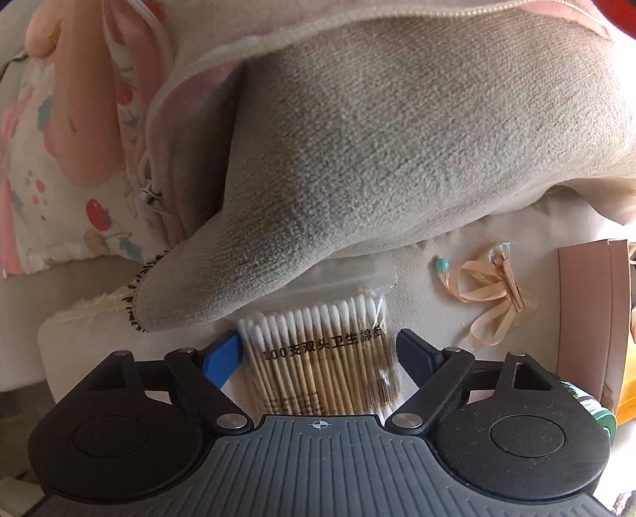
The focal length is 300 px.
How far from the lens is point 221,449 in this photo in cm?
5.0

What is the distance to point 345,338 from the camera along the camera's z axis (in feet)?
0.53

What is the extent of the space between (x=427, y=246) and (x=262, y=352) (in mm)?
127

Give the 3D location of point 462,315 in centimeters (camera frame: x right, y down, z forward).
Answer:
(10.2, 3.7, 19.3)

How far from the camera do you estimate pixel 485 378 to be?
0.273 ft

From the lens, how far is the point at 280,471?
0.05 metres

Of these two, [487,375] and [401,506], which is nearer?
[401,506]

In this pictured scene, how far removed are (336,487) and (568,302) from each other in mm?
226

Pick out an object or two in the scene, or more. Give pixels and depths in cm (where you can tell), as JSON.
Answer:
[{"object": "grey armrest cushion", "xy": [378, 159]}, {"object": "beige sofa seat", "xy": [429, 286], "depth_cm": 19.5}, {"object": "peach ribbon bow", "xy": [493, 294], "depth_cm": 18.4}]

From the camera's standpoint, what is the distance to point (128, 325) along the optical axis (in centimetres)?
18.3

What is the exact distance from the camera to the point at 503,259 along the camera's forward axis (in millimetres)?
186

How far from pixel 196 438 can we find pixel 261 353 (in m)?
0.11

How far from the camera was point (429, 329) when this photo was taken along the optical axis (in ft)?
0.63

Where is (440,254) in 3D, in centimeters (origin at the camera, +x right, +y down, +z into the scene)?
(8.4, -0.6, 19.6)

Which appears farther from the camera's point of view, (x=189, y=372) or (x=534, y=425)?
(x=189, y=372)

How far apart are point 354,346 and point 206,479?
12.8 cm

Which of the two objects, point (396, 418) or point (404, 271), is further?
point (404, 271)

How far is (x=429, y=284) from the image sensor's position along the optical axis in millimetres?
195
